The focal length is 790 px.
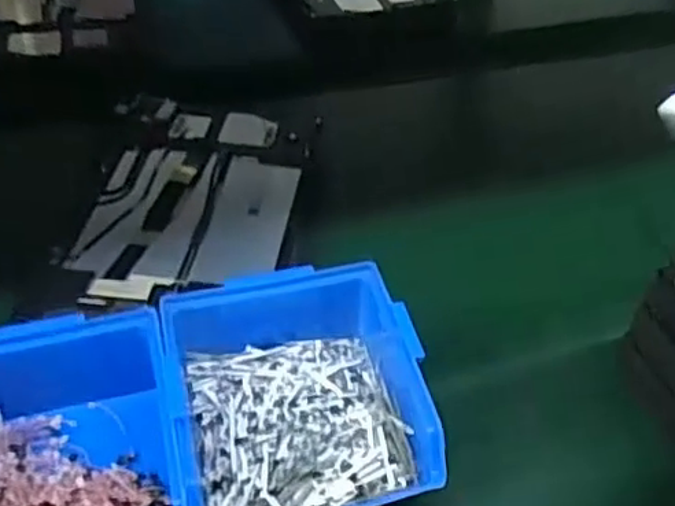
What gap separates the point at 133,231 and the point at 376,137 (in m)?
0.304

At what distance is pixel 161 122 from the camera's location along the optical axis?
632mm

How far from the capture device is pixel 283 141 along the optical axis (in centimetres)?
62.0

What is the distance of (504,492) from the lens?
40.5cm

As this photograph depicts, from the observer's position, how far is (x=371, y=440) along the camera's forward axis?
41.4 cm

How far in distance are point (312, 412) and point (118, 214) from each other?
215 mm

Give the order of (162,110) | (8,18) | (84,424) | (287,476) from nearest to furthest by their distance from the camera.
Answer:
1. (287,476)
2. (84,424)
3. (162,110)
4. (8,18)

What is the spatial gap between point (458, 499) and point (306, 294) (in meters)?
0.143

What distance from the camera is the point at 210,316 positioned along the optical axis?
45.2 cm

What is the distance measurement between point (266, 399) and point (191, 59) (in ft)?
1.346

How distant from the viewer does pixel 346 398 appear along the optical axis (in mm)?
438

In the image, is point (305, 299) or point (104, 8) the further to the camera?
point (104, 8)

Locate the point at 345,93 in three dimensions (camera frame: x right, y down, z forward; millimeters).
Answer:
(10, -150, 763)

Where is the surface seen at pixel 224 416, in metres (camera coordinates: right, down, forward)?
(-0.059, 0.088, 0.427)

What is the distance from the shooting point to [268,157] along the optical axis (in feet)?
1.983

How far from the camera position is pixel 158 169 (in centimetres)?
58.3

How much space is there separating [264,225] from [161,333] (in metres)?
0.156

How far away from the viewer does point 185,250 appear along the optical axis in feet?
1.761

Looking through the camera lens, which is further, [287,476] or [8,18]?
[8,18]

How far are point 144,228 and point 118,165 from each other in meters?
0.070

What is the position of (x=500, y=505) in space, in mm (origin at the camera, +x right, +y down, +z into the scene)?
(85, 132, 399)

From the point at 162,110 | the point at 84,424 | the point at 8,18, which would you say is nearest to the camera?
the point at 84,424

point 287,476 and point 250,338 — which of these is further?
point 250,338
